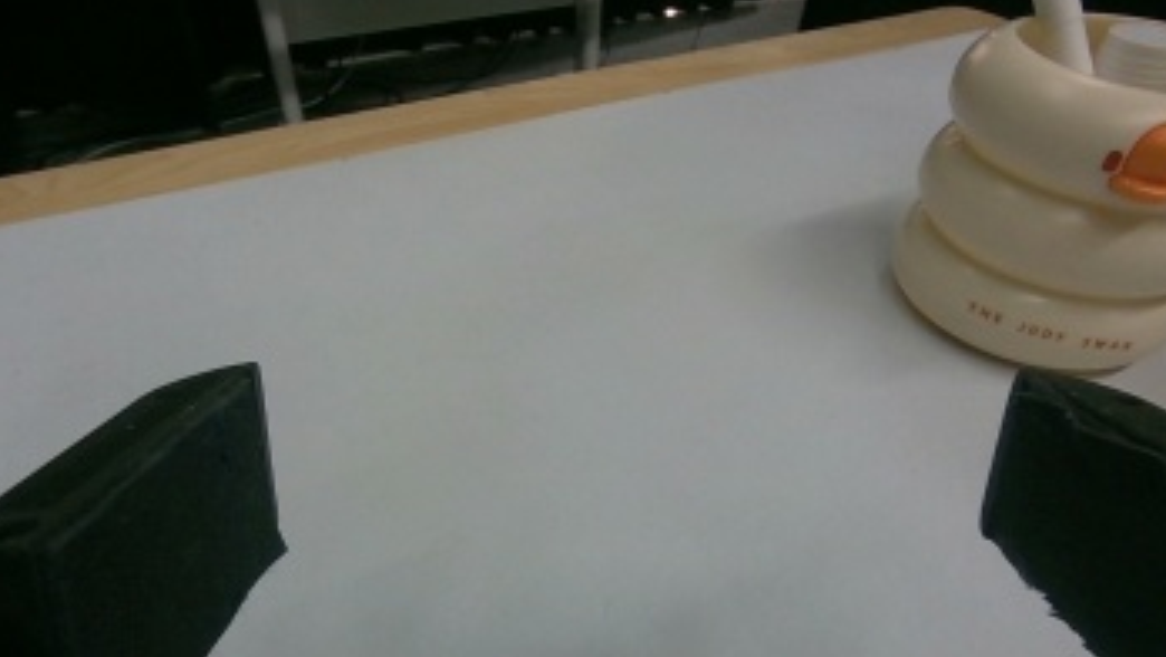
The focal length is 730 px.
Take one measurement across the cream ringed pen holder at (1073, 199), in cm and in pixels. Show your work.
Real size ≈ 12.6 cm
Edge pixels: (1009, 361), (1160, 21)
Size in the image = √((1160 − 1009)² + (361 − 21)²) = 372 px
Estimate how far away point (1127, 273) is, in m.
0.224
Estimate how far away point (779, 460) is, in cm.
23.0
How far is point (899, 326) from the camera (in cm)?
28.1
